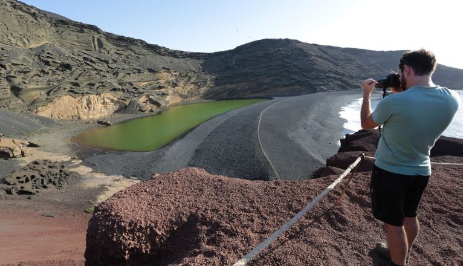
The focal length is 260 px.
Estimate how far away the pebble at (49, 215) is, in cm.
668.2
